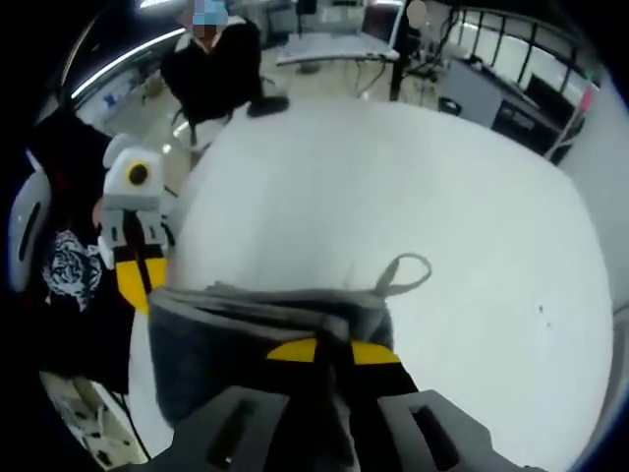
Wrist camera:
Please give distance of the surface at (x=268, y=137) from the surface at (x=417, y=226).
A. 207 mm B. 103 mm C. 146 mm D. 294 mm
D. 294 mm
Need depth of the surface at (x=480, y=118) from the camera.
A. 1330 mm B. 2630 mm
A. 1330 mm
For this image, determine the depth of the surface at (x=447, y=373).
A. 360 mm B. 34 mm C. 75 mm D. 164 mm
D. 164 mm
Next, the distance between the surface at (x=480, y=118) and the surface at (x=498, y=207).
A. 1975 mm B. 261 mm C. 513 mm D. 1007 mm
A. 1975 mm
